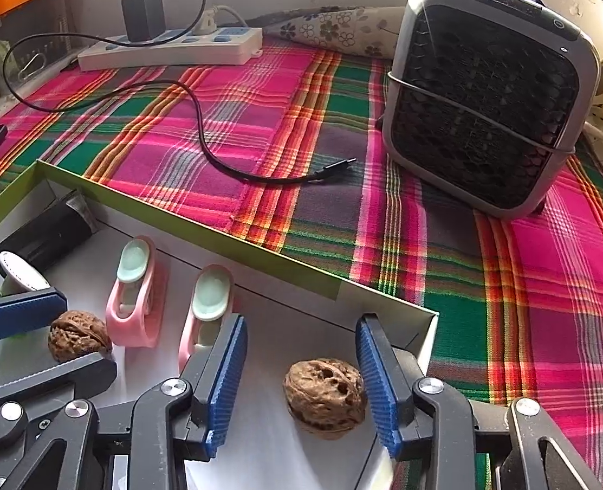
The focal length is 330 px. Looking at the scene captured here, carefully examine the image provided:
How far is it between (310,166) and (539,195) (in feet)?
0.479

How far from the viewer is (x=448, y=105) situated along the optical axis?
159 mm

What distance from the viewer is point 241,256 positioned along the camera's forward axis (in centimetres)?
13.2

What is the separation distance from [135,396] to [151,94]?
273 mm

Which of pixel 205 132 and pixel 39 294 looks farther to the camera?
pixel 205 132

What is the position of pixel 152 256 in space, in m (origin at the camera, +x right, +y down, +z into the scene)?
(-0.066, 0.005, 0.138)

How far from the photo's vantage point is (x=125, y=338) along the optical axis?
119 mm

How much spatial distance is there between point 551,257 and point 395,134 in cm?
13.2

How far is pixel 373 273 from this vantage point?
0.163 meters

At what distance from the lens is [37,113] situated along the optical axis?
0.890ft

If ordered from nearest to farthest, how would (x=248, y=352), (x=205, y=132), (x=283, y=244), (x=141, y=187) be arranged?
(x=248, y=352) < (x=283, y=244) < (x=141, y=187) < (x=205, y=132)

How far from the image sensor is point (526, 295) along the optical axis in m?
0.157

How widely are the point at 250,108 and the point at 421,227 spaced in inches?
6.62

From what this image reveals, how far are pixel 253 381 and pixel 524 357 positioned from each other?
133 mm

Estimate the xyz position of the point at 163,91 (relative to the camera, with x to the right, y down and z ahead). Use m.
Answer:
(-0.134, -0.149, 0.280)

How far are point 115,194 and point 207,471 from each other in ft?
0.425

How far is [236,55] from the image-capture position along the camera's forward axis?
12.24 inches

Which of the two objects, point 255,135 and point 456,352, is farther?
point 255,135

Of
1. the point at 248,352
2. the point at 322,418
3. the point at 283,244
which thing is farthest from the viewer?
the point at 283,244

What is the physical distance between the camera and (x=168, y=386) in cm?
7.7

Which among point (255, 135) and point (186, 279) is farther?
point (255, 135)

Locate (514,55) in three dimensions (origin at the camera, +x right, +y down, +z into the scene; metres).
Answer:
(0.105, -0.092, 0.119)

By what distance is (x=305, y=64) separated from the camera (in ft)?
1.068
